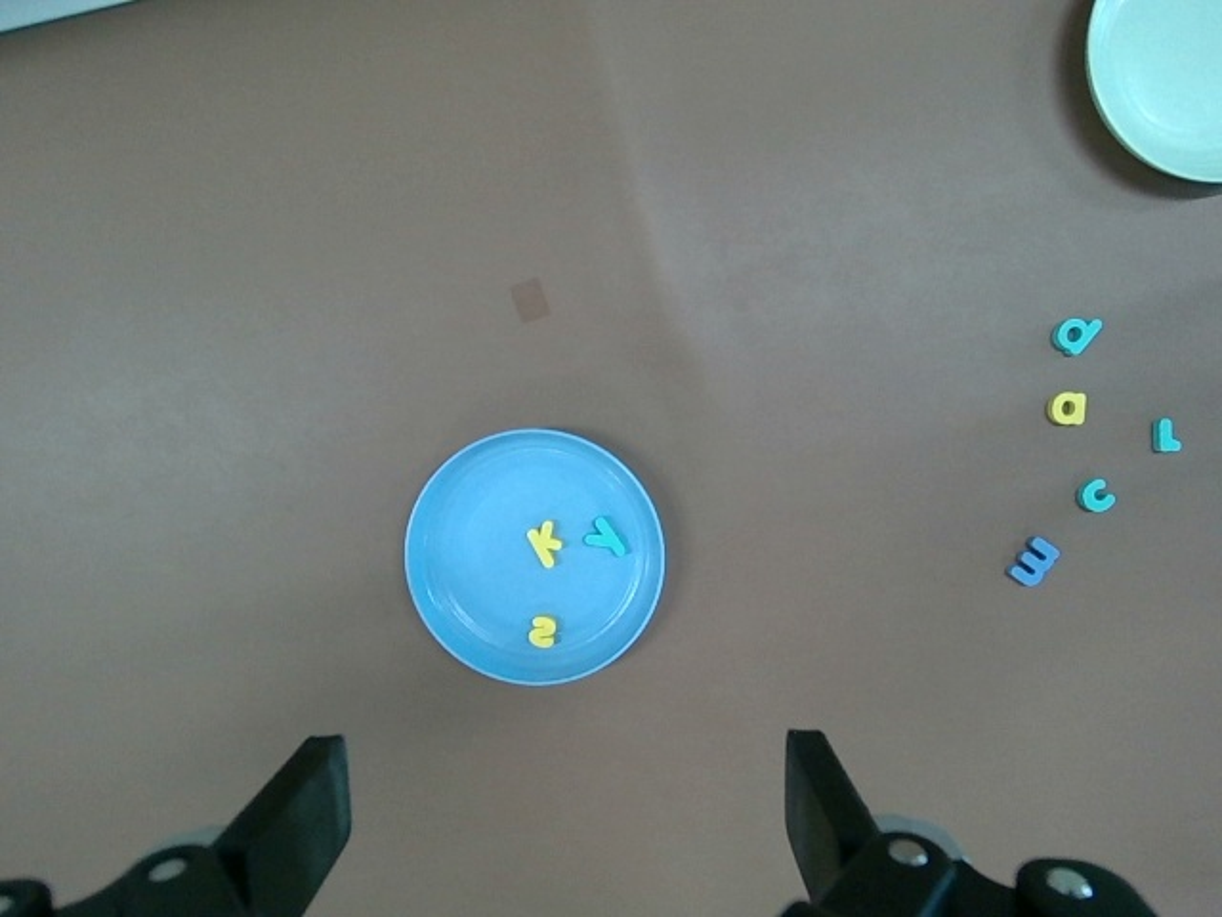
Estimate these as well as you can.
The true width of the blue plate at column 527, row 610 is 0.196 meters.
